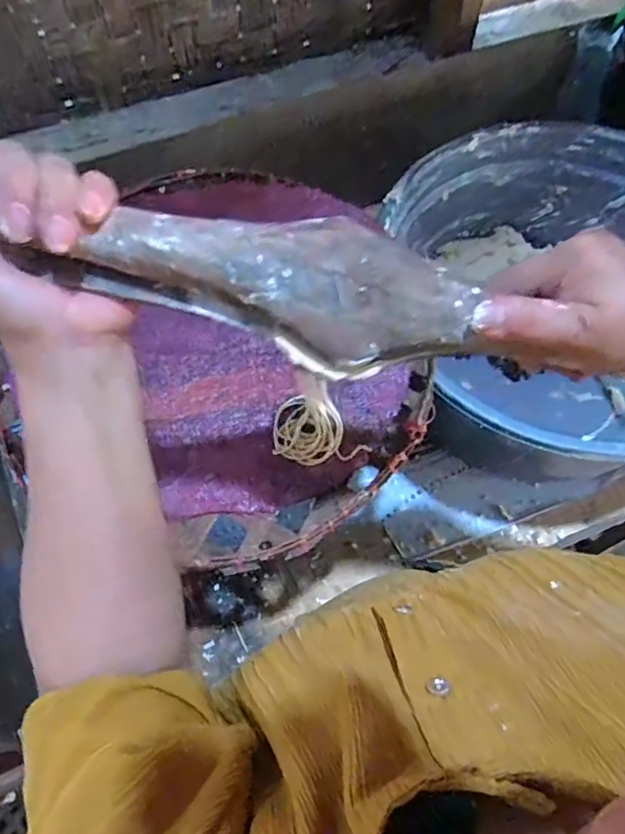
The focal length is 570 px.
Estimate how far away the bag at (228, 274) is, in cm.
27.3
